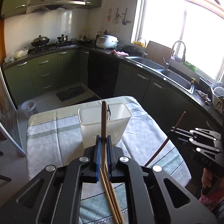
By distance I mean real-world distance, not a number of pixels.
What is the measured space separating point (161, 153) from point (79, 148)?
33.4 cm

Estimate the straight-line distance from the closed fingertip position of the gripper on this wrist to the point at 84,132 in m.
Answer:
0.157

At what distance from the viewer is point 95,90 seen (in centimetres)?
167.1

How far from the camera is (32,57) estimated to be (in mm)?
1026

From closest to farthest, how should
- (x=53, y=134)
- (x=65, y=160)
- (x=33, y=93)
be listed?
(x=65, y=160) < (x=53, y=134) < (x=33, y=93)

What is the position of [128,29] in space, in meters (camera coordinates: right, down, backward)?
(0.292, -1.327, -1.315)

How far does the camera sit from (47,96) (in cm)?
162.1

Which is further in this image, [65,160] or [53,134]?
[53,134]

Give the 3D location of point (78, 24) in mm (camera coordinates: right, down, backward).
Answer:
(-637, -1849, -1565)

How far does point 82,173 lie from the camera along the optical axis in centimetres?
6.7

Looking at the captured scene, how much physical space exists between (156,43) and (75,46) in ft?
4.137

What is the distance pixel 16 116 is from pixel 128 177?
179.8 centimetres

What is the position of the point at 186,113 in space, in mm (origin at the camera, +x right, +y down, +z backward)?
(648, 9, -753)

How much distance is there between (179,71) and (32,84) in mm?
2145

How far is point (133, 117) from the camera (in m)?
0.528

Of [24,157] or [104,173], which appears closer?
[104,173]

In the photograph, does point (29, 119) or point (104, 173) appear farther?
point (29, 119)

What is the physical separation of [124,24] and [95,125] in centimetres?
181.9

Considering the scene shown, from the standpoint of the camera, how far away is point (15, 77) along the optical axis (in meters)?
0.988

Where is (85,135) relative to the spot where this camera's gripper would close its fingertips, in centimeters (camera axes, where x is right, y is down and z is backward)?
(-6.0, 3.0, -15.5)

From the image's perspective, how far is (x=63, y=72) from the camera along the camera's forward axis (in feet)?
5.184

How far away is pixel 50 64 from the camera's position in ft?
4.303

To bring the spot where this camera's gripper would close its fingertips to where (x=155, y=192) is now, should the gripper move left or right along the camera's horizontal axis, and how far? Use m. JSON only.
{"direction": "right", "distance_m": 0.042}

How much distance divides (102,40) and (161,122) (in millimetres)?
1343

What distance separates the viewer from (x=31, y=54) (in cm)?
106.6

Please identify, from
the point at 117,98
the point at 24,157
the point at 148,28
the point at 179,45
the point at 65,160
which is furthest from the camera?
the point at 148,28

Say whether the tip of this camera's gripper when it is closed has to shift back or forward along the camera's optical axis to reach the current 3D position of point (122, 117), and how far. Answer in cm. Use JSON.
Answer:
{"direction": "forward", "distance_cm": 21.2}
